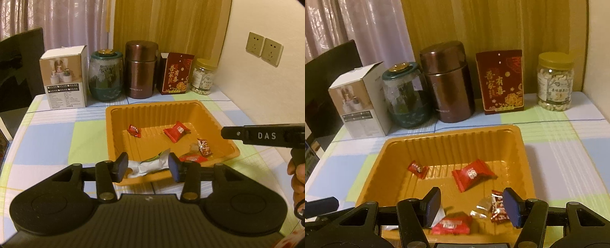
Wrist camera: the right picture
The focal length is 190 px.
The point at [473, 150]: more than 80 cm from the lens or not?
No
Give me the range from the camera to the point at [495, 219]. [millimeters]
245 mm
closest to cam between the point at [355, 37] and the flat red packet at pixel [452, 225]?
The flat red packet at pixel [452, 225]
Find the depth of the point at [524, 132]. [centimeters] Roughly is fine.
41 cm
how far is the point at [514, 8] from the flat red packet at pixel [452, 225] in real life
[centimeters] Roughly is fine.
49 cm
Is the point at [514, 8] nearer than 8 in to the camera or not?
No
